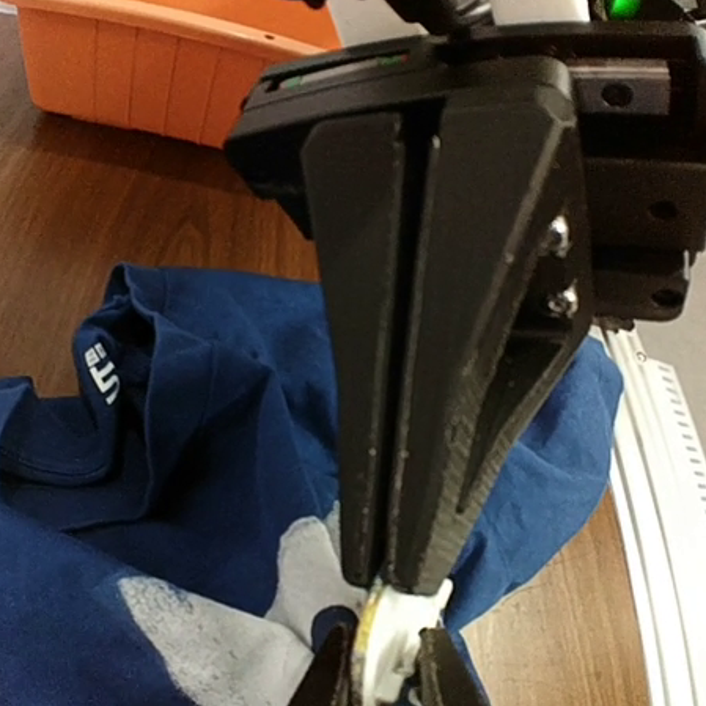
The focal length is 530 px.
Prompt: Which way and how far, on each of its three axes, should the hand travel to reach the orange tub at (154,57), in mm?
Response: 135 mm left, 152 mm up, 238 mm forward

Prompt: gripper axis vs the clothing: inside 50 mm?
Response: Nope

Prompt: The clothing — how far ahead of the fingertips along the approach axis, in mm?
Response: 32 mm

